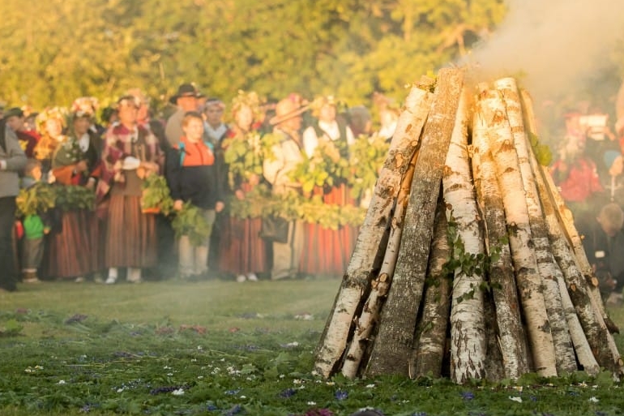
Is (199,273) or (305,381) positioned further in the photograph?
(199,273)

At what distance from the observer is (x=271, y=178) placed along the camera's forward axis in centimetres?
2356

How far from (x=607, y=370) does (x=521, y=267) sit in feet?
3.07

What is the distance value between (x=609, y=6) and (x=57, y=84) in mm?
28101

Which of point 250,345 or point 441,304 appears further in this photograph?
point 250,345

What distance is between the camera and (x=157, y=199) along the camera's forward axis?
74.1 feet

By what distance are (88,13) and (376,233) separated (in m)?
29.8

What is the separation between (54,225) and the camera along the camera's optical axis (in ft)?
75.1

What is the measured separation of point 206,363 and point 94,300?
7672mm

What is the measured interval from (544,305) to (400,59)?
28074mm

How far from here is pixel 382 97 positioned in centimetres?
2977

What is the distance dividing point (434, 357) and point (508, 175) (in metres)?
1.42

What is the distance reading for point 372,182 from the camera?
23.8 meters

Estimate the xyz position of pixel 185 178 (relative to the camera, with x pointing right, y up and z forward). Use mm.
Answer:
(-2073, 480, 22722)

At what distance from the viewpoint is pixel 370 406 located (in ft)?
27.0

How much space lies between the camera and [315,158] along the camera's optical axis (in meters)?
23.6

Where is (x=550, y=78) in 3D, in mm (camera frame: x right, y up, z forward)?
(1876, 1021, 11000)

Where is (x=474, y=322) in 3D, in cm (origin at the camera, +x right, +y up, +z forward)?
(106, -75, 915)

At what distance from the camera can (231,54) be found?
38.8 m

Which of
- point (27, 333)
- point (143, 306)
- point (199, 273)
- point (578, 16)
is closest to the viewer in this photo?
point (578, 16)

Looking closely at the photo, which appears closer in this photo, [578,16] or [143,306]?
[578,16]

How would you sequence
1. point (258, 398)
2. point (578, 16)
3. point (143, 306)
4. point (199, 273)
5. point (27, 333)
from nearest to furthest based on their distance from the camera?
1. point (258, 398)
2. point (578, 16)
3. point (27, 333)
4. point (143, 306)
5. point (199, 273)

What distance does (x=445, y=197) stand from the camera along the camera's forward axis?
9634 millimetres
